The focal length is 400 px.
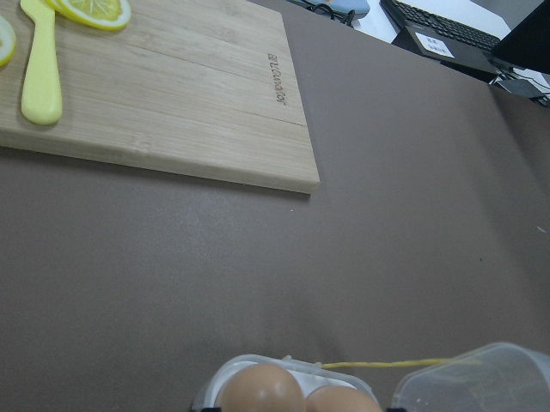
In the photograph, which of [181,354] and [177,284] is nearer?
[181,354]

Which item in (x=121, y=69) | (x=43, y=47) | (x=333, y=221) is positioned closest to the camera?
(x=43, y=47)

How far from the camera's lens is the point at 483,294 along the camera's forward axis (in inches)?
14.58

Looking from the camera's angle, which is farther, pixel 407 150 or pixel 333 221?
pixel 407 150

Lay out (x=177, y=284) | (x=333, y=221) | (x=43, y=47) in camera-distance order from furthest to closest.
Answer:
(x=333, y=221) > (x=43, y=47) > (x=177, y=284)

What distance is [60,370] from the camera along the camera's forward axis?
0.651 feet

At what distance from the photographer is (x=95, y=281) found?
22.8cm

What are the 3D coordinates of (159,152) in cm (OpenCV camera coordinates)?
(-8.0, -3.9, 27.5)

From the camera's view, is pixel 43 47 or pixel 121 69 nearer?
pixel 43 47

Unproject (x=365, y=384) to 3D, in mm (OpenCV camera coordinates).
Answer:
(59, 116, 263)

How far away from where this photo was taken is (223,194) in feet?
0.986

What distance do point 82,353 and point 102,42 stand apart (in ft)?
0.747

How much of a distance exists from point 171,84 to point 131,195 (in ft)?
0.333

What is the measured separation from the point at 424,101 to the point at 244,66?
27.4cm

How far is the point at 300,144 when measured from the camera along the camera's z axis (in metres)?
0.344

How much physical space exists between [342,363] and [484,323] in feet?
0.528

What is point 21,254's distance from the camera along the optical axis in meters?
0.219

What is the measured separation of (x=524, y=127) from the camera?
63.0 centimetres

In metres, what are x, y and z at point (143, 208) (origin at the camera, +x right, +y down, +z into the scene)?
(-0.087, 0.000, 0.266)

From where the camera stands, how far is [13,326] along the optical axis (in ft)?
0.654

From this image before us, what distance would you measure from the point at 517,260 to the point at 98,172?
0.415 metres

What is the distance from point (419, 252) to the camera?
0.362 meters

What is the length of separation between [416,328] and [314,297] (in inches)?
3.58
